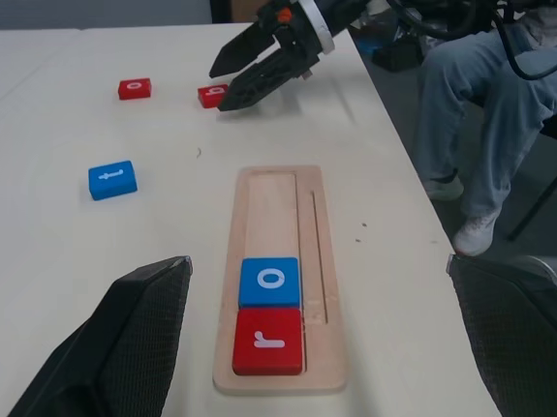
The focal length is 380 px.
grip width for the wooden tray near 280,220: 6.0cm.
